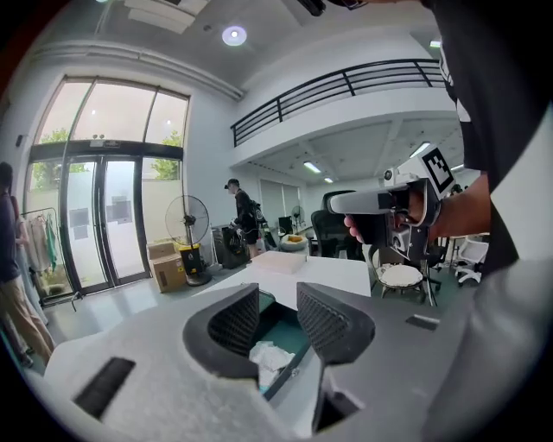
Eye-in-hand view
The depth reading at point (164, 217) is 7.5 ft.
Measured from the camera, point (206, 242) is 9.1 ft away.
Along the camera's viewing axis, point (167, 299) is 4.6 ft out.
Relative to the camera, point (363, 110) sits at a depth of 5.0 ft.
